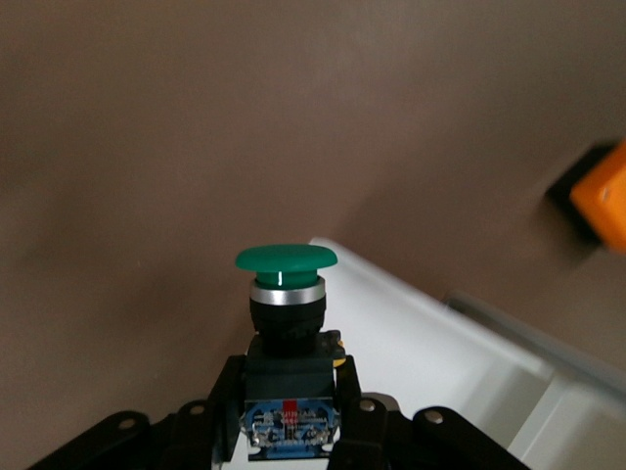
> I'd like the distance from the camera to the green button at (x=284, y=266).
roughly 13.5 cm
